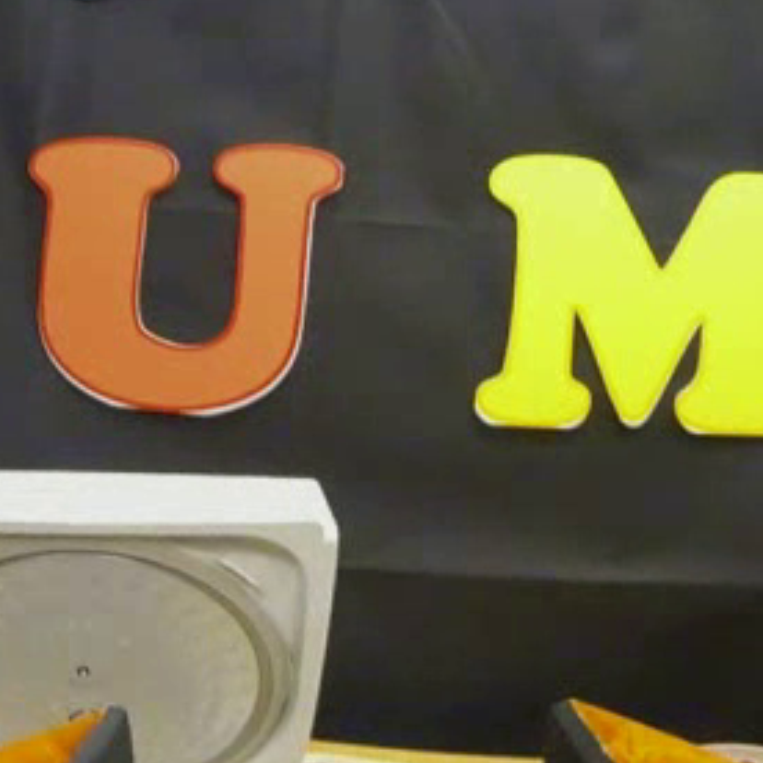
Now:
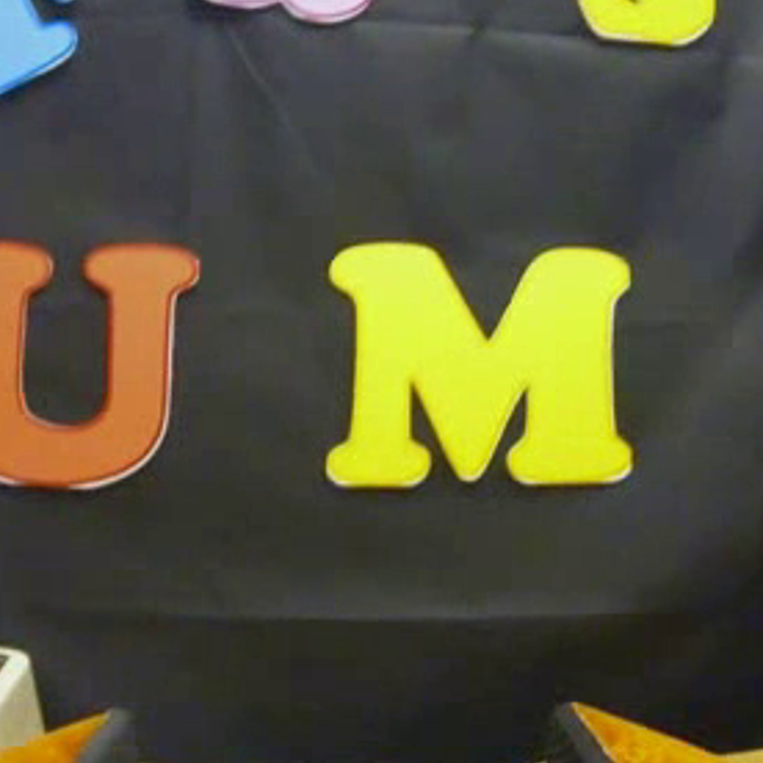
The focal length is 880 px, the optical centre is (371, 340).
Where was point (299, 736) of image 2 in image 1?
[422, 707]
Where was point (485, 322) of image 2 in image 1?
[658, 247]
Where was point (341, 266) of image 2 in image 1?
[502, 178]
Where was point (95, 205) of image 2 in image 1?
[229, 102]
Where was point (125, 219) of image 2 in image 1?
[262, 118]
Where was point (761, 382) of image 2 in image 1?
out of view
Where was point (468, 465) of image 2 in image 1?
[632, 409]
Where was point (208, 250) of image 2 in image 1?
[353, 154]
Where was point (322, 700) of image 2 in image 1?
[447, 664]
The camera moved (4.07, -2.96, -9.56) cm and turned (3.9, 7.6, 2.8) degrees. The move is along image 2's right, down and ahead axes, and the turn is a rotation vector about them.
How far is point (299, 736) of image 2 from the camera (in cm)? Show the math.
Same point in image 1: (422, 707)
Lens distortion: too large to triangulate
Estimated depth ≈ 86.7 cm
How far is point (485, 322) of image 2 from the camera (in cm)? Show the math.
Same point in image 1: (658, 247)
Lens distortion: too large to triangulate
Estimated depth ≈ 93.3 cm
